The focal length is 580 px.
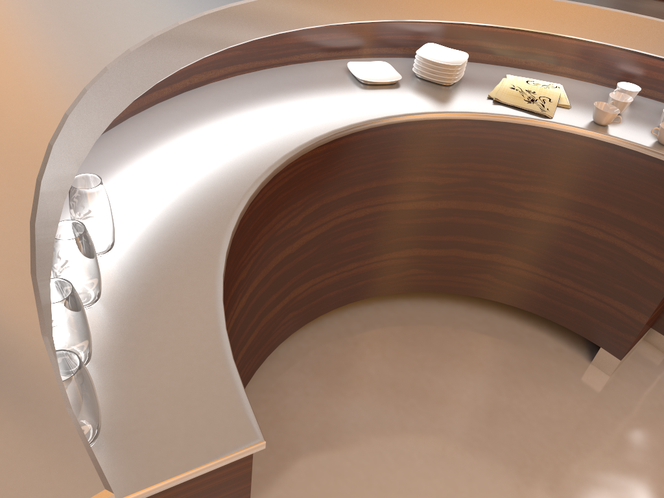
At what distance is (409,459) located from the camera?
170 centimetres

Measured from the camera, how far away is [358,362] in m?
1.96

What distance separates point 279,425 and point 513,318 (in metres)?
1.02

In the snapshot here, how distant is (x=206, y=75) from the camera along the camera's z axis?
1.58 meters

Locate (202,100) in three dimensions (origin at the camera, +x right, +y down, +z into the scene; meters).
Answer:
(-0.34, -0.39, 1.52)

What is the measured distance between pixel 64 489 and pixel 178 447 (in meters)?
0.35

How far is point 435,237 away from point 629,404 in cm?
87

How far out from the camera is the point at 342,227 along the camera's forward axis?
1.77 metres

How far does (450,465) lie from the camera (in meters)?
1.70

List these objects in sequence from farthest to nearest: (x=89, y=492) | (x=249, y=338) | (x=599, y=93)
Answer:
(x=599, y=93) → (x=249, y=338) → (x=89, y=492)

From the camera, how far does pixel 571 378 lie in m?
2.02

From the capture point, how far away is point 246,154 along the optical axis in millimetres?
1338

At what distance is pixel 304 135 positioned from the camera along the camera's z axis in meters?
1.44

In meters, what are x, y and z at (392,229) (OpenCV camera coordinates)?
(0.20, -0.07, 1.90)

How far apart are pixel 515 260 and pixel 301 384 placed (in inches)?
33.7

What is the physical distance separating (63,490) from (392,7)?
1.53m

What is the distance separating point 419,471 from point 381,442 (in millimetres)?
135

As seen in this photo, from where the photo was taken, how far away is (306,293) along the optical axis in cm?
183

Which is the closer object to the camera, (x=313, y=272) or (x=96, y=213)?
(x=96, y=213)

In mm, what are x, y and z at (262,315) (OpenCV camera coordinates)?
(-198, 189, 1632)

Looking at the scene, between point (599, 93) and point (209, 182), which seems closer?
point (209, 182)

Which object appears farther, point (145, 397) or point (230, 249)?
point (230, 249)

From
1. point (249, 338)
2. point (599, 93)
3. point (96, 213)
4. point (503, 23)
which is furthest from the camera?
point (599, 93)
